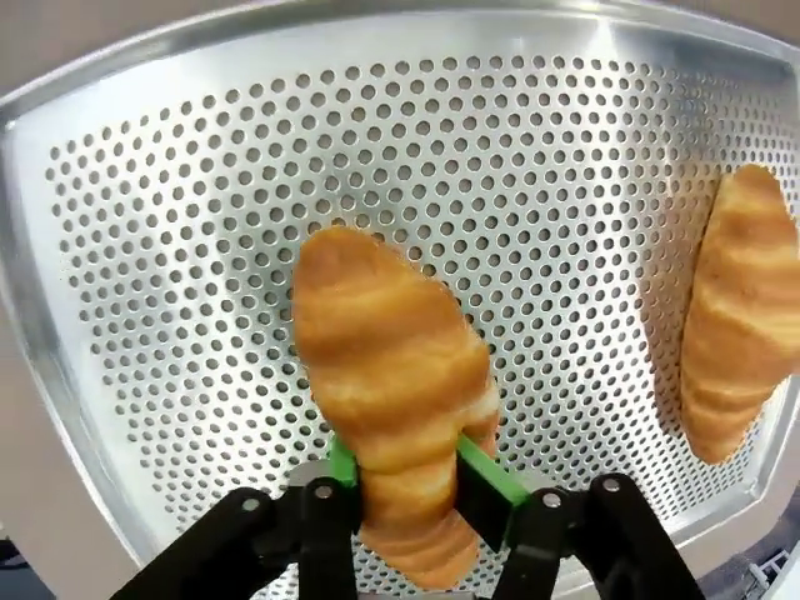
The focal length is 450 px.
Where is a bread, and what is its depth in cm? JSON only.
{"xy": [395, 361], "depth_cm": 11.4}
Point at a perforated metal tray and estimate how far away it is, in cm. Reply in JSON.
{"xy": [540, 150], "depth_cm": 14.9}
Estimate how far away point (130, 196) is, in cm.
13.4
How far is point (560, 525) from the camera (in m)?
0.085
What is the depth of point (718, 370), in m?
0.158
